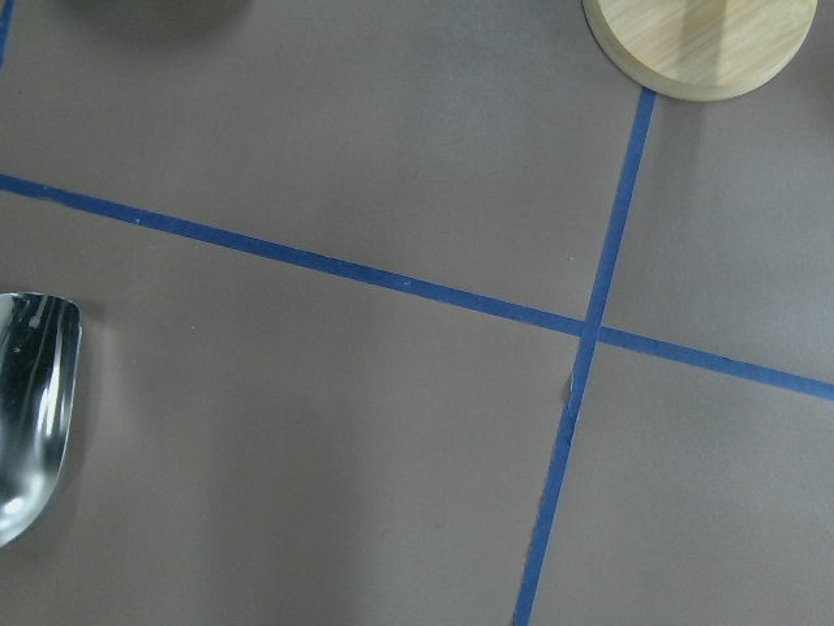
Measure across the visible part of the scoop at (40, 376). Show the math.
True span ≈ 12.7 cm
Endpoints: (40, 295), (40, 515)
Span in the image = 515 - 295 = 220 px
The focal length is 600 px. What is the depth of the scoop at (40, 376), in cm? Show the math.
Depth = focal length × true span / span in the image = 600 × 12.7 / 220 = 34.6 cm
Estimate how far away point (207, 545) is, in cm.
36.4
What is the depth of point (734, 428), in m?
0.375
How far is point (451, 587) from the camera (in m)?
0.366
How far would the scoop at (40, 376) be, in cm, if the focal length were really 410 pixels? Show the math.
Depth = focal length × true span / span in the image = 410 × 12.7 / 220 = 23.7 cm
